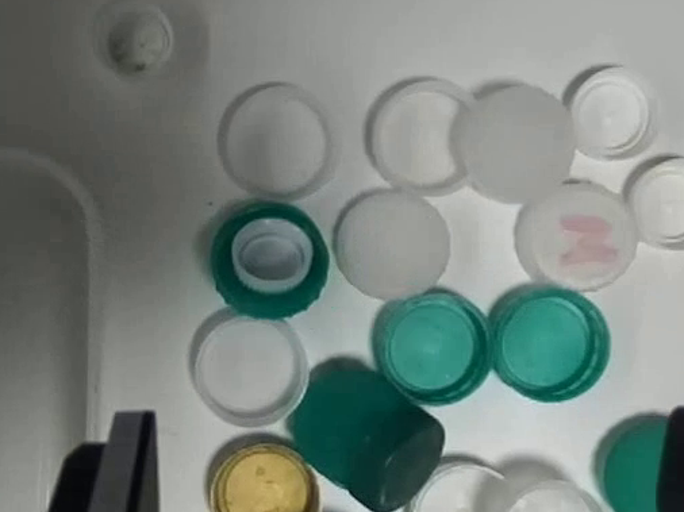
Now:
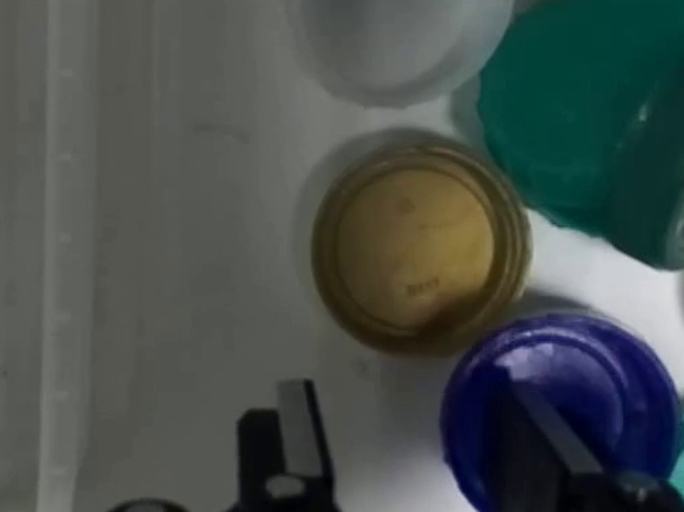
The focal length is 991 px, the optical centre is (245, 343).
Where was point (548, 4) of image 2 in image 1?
[325, 380]
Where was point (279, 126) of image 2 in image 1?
[193, 430]
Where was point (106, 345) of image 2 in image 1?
out of view
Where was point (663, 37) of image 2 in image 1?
[375, 405]
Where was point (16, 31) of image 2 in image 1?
[53, 381]
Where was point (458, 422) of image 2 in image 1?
out of view
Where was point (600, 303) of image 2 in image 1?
out of view
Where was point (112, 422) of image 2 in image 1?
out of view
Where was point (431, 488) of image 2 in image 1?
out of view
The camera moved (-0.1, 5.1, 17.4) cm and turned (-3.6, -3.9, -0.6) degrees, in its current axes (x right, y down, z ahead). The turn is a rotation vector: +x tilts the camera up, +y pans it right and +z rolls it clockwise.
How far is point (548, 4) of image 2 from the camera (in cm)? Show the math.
Same point in image 1: (325, 380)
Lens distortion: small
Corrected for the turn = (325, 380) rotated by (3.6, 3.9, 0.6) degrees = (393, 319)
Shift in y = 319 - 4 = 315 px
Pixels from centre = 319 - 343 = -24 px
Depth = (focal length * move down - pixels from centre * move ahead) / shift = (991 * 5.1 - (-24) * 17.4) / 315 = (5054.1 - (-417.6)) / 315 = 5471.7 / 315 = 17.4 cm
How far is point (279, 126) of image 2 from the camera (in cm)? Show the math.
Same point in image 1: (193, 430)
Lens distortion: small
Corrected for the turn = (193, 430) rotated by (3.6, 3.9, 0.6) degrees = (260, 367)
Shift in y = 367 - 126 = 241 px
Pixels from centre = 367 - 343 = 24 px
Depth = (focal length * move down - pixels from centre * move ahead) / shift = (991 * 5.1 - 24 * 17.4) / 241 = (5054.1 - 417.6) / 241 = 4636.5 / 241 = 19.2 cm
